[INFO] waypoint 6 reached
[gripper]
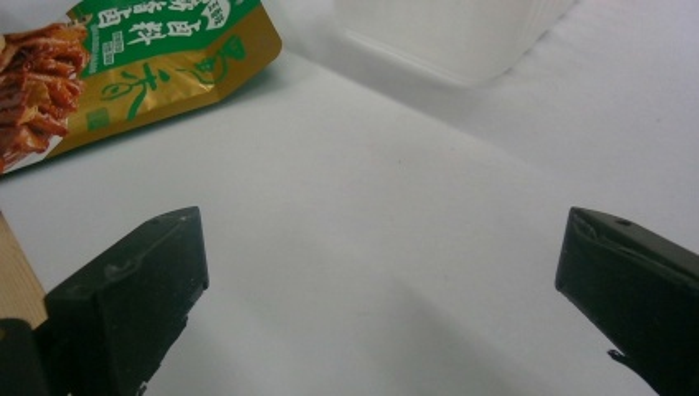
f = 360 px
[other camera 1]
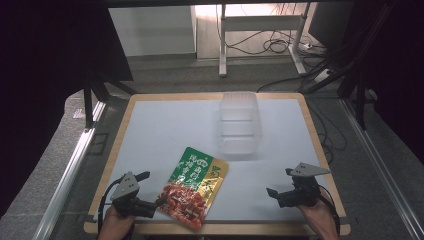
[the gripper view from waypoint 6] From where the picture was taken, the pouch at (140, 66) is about 9.3 inches away.
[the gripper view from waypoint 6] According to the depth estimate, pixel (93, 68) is 9.4 inches from the camera.
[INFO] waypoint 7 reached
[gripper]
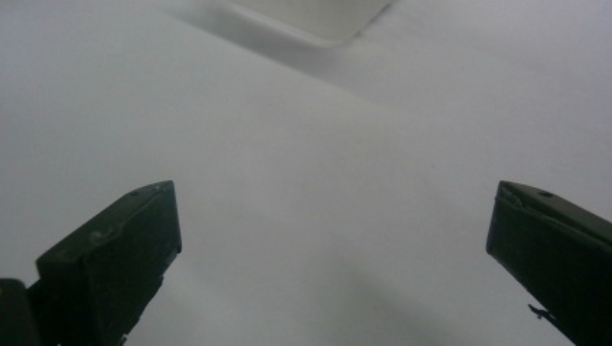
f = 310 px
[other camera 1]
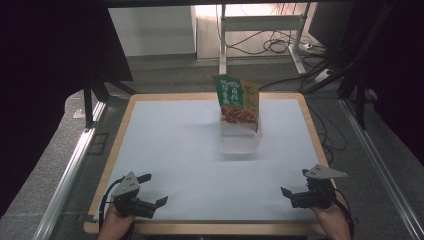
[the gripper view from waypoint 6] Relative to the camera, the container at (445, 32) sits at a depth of 7.8 inches.
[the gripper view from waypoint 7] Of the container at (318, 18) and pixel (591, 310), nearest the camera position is pixel (591, 310).
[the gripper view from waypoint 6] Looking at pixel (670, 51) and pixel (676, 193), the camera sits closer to pixel (676, 193).
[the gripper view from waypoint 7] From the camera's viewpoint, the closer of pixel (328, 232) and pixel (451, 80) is pixel (328, 232).
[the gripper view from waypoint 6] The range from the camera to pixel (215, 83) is 9.1 inches.
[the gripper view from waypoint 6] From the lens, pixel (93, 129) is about 8.6 inches away.
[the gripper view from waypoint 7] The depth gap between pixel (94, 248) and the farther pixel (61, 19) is 8.5 inches.
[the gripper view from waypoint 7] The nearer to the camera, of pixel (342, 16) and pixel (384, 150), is pixel (384, 150).
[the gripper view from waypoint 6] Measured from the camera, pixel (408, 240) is 6.5 inches away.
